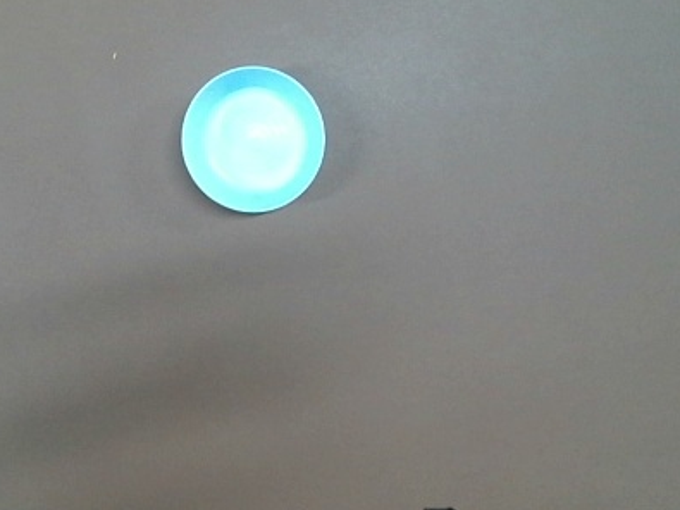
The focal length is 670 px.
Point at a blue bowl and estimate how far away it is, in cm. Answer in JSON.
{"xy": [253, 140], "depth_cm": 59.4}
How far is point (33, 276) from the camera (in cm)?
62.8
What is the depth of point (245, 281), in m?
0.62
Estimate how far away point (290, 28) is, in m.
0.59
